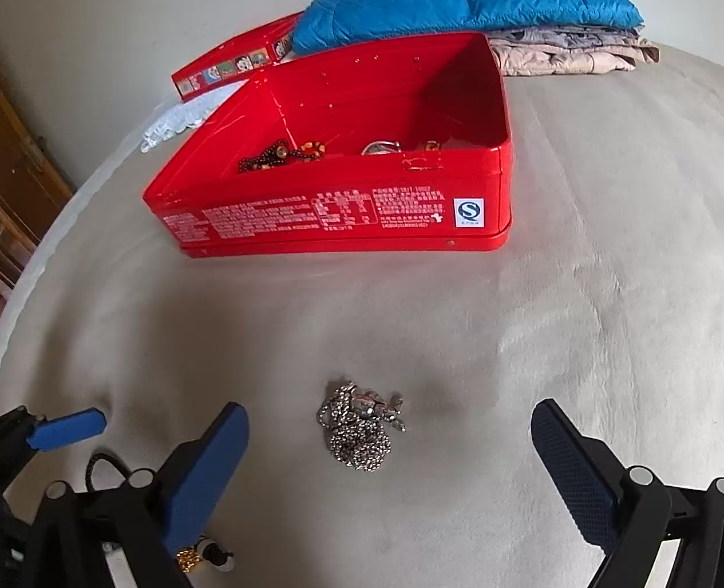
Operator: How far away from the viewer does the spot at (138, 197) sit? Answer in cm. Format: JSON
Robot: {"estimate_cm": 39.0}
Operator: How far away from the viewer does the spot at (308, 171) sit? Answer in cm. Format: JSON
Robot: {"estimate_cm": 17.1}
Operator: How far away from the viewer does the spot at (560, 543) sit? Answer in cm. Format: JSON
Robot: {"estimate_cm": 9.9}
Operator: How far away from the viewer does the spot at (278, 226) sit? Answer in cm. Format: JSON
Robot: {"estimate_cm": 21.1}
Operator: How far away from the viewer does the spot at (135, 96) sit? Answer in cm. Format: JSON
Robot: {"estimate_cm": 78.9}
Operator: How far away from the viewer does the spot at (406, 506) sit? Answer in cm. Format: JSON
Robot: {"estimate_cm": 12.8}
